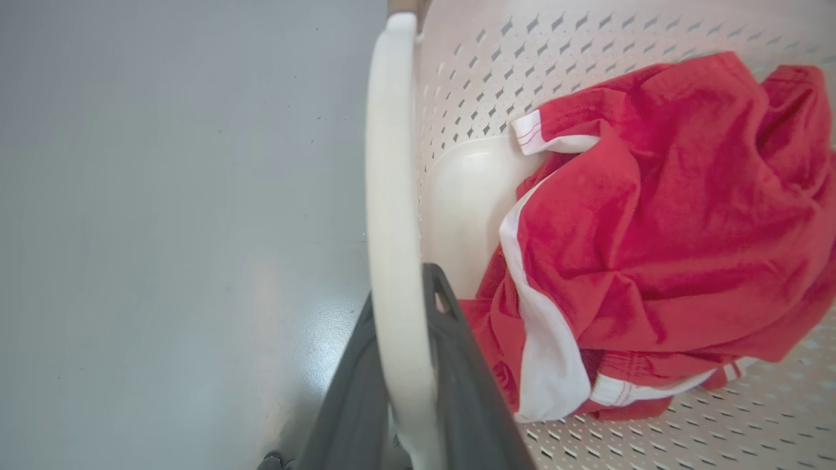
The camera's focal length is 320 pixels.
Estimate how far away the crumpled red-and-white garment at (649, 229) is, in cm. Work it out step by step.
True size ≈ 17.1 cm
Edge pixels: (622, 76), (678, 394)
Size in the image = √((678 − 622)² + (394 − 76)²) = 323 px
Depth = focal length × true size ÷ size in the image = 320 × 17.1 ÷ 323 = 16.9 cm
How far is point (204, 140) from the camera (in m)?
0.407
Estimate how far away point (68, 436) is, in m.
0.357
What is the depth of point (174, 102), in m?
0.409
